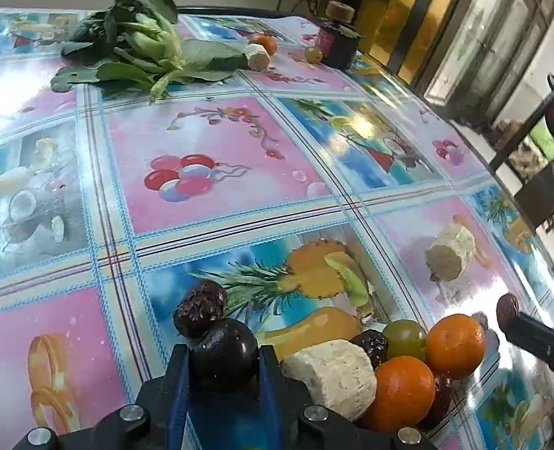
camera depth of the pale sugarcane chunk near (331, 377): 97 mm
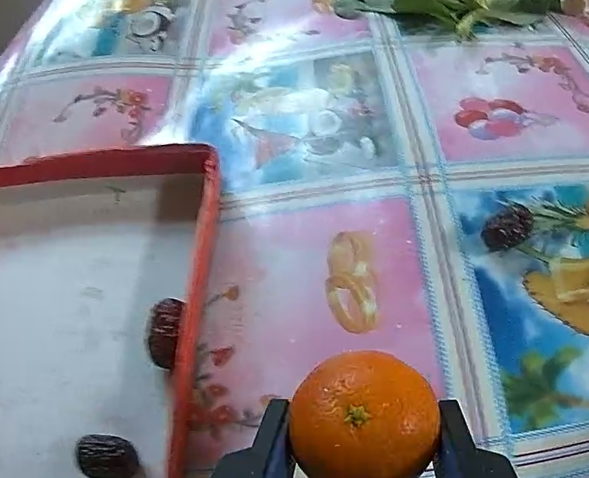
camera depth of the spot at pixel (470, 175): 238 mm
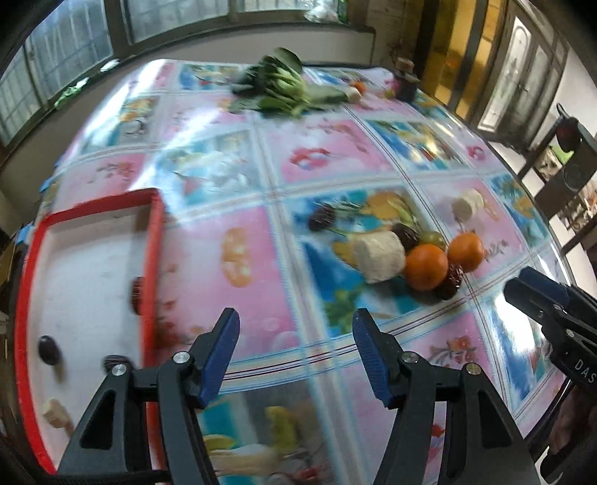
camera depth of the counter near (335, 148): 251 mm
